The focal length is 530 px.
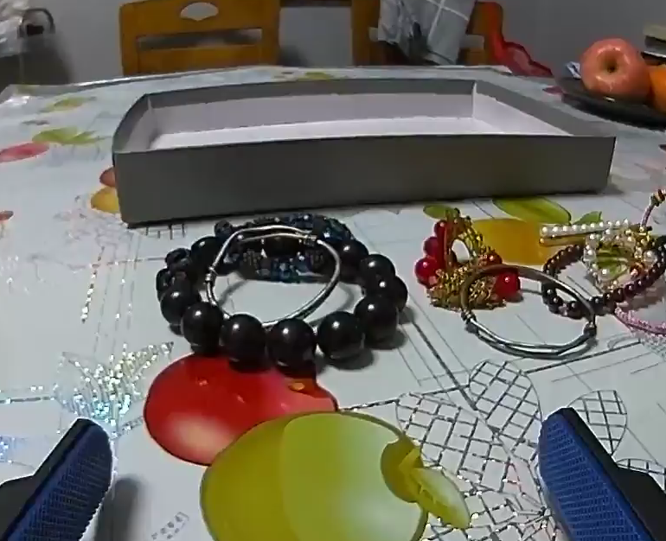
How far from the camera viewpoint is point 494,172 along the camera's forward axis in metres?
0.28

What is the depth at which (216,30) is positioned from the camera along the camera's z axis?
124.0 centimetres

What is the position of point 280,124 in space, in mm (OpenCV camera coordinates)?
(-43, -120, 428)

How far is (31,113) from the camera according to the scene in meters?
0.54

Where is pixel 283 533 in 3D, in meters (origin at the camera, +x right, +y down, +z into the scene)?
(-0.011, 0.058, 0.107)

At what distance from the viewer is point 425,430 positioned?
13.6 cm

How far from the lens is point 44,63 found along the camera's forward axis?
1.26 metres

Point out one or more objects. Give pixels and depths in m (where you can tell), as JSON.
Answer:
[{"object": "shallow grey tray", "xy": [360, 173], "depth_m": 0.265}, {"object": "black bead bracelet", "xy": [284, 337]}, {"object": "silver bangle", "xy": [275, 272]}]

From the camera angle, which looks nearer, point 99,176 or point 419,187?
point 419,187

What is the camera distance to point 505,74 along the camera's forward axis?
30.74 inches

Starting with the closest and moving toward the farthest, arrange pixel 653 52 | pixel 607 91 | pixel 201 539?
pixel 201 539, pixel 607 91, pixel 653 52

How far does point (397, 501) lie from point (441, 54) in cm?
136.8

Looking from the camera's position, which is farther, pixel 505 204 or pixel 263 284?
pixel 505 204

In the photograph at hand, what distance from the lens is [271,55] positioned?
4.144 feet

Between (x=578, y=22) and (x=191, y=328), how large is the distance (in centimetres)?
154.7

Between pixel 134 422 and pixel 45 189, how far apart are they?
23.3 cm

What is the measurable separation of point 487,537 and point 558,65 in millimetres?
1632

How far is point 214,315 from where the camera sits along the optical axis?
162mm
